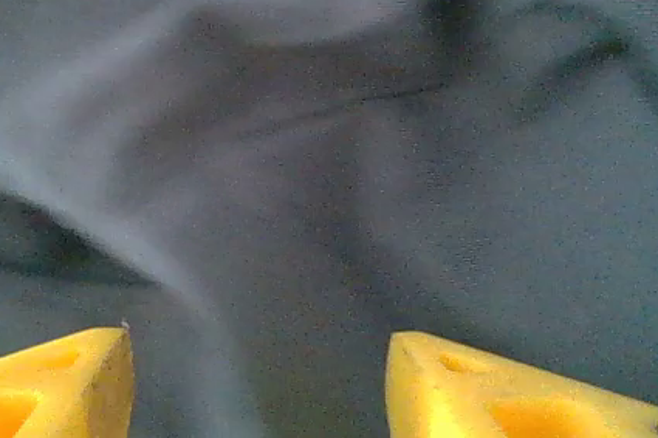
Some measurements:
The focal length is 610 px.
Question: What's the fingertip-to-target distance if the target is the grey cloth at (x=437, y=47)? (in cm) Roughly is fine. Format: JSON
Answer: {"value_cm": 14}

